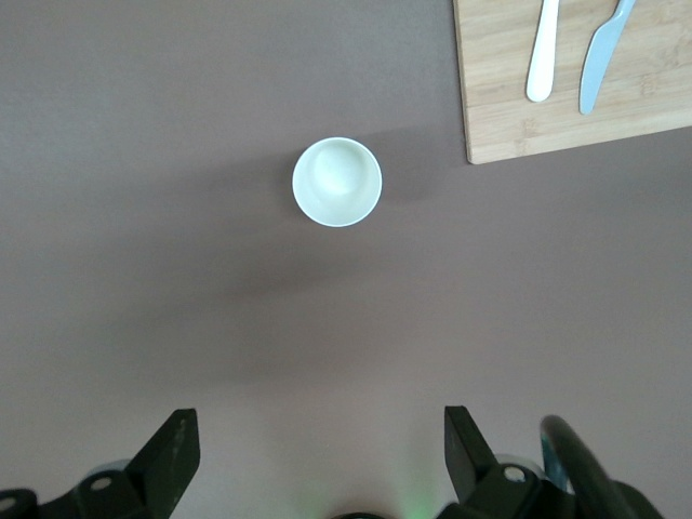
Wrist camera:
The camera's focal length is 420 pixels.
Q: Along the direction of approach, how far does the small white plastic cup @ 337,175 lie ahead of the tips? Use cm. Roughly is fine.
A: Approximately 29 centimeters.
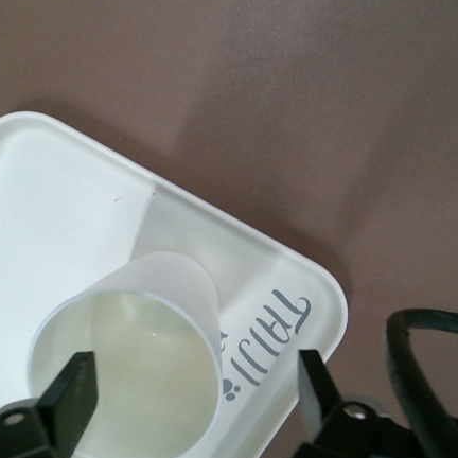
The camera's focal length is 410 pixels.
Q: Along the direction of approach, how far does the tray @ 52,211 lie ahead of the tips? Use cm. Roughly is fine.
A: Approximately 7 centimeters.
